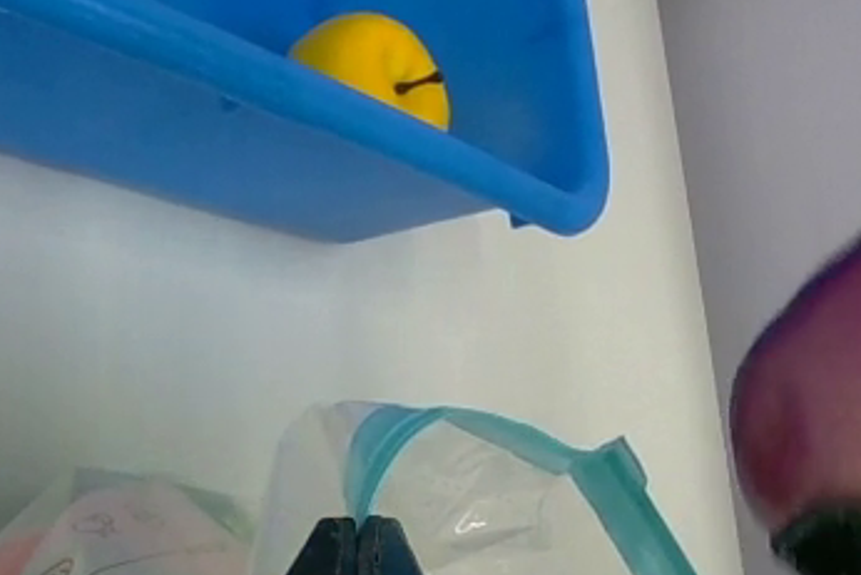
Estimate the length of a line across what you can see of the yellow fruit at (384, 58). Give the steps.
Actual size ~ 6.1 cm
Edge pixels: (318, 27), (444, 87)
Apparent size = sqrt((444 - 318)**2 + (87 - 27)**2) = 140 px
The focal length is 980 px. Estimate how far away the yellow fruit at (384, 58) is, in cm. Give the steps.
Distance from the camera = focal length * actual size / apparent size = 980 * 6.1 / 140 = 42.7 cm
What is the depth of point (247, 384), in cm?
40.6
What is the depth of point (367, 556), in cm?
13.0
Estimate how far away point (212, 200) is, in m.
0.392
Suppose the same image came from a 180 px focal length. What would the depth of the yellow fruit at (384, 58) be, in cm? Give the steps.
Distance from the camera = focal length * actual size / apparent size = 180 * 6.1 / 140 = 7.8 cm
